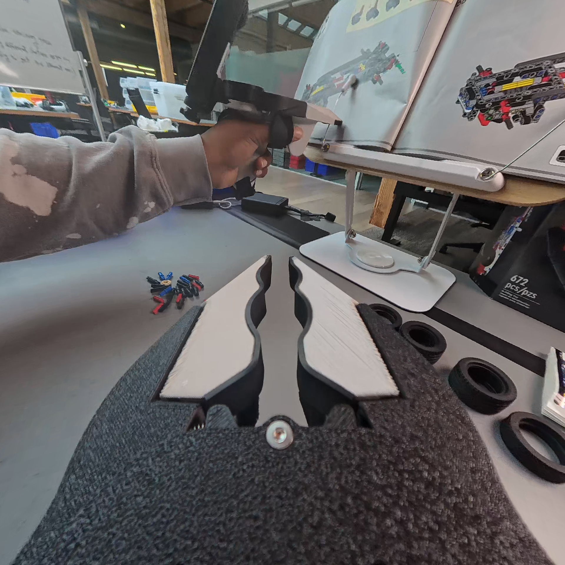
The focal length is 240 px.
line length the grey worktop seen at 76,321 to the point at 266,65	6102 mm.
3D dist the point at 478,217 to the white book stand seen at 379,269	1423 mm.
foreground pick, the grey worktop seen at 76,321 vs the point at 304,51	The grey worktop seen at 76,321.
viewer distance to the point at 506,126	222 mm.
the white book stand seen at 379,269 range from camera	376 mm.
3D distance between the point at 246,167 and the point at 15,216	241 mm.
